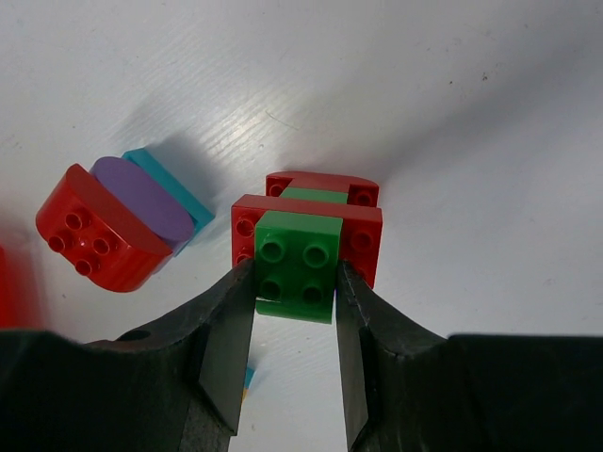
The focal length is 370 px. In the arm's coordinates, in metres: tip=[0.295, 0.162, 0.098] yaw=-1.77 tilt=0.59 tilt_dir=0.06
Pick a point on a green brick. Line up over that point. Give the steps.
Green brick: at (296, 244)
Spot straight below the gripper: (295, 269)
Offset right in the picture: about 0.003 m
Offset up in the picture: about 0.014 m
Picture right, in the arm's axes = (cos(yaw), sin(yaw)) = (cos(-1.77), sin(-1.77)) = (-0.198, -0.980)
Picture up, in the arm's axes = (-sin(yaw), cos(yaw)) = (0.980, -0.198)
Move = offset right * picture right + offset up * picture up = 0.003 * (-0.198, -0.980) + 0.014 * (0.980, -0.198) = (0.013, -0.006) m
Goal = tip + move = (0.295, 0.162) + (0.013, -0.006) = (0.308, 0.156) m
Length of the move = sqrt(0.013^2 + (-0.006)^2) = 0.014 m
Already lined up (within 0.02 m)? 0.014 < 0.02, so yes
